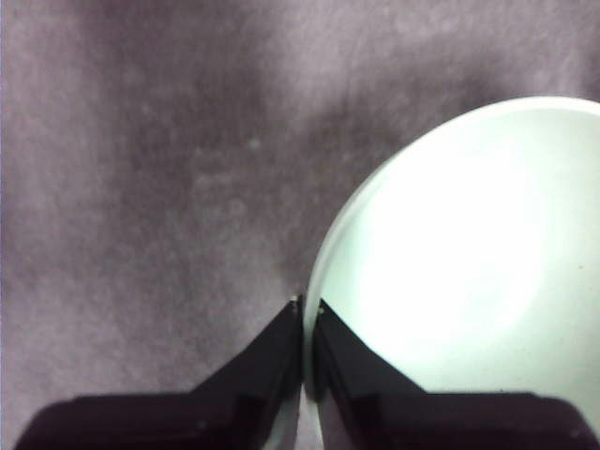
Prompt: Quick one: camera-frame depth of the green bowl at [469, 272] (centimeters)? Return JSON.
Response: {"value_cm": 16.1}

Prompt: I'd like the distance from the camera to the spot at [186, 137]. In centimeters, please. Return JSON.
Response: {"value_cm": 16.7}

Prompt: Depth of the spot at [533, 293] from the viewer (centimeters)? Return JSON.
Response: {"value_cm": 16.3}

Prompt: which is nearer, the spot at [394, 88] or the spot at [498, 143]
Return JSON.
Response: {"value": "spot at [498, 143]"}

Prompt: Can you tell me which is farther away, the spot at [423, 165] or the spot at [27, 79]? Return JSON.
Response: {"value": "spot at [27, 79]"}

